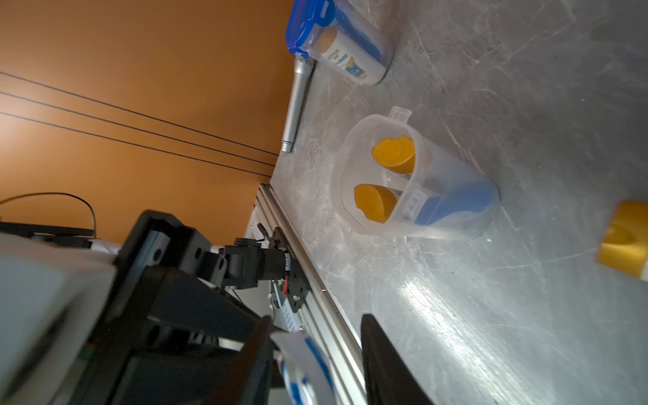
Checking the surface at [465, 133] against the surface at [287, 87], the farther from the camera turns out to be the surface at [287, 87].
